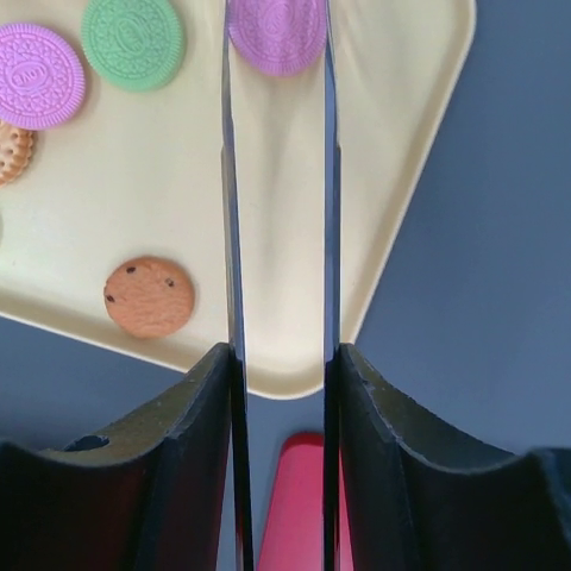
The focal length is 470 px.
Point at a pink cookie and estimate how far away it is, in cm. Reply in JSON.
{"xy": [274, 38], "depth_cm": 19.8}
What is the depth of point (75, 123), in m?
0.21
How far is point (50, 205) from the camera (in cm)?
22.4
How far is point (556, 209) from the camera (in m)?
0.23
